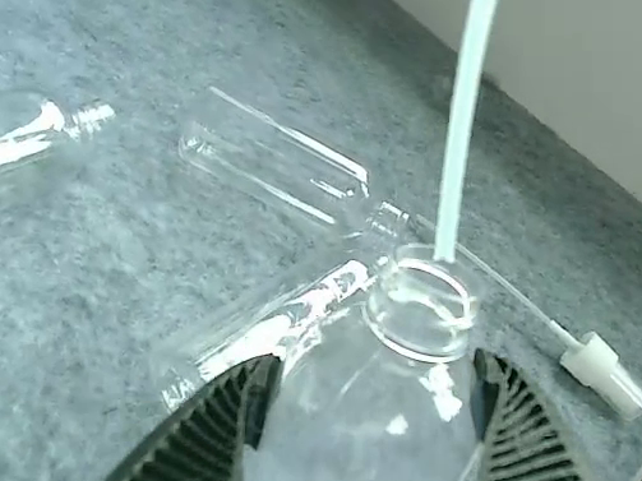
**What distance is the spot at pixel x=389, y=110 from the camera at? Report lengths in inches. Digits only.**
15.8

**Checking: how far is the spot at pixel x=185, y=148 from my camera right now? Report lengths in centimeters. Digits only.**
30.2

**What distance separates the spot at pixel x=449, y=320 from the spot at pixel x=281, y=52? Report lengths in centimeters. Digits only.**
33.9

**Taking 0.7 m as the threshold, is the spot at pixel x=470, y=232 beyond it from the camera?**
No.

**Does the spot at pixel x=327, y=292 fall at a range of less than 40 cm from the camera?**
Yes.

